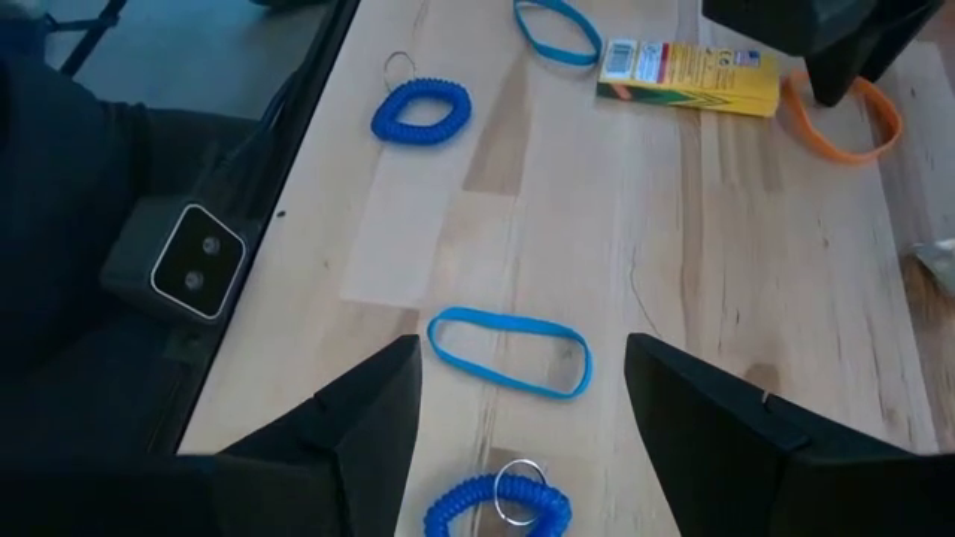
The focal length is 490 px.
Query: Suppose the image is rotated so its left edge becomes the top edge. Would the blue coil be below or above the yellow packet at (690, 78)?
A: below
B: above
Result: B
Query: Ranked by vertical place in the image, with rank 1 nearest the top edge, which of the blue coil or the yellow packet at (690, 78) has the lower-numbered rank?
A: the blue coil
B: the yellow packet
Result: B
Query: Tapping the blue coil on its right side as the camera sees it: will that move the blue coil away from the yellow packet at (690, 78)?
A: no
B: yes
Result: B
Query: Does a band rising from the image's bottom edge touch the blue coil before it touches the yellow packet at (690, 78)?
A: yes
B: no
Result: A
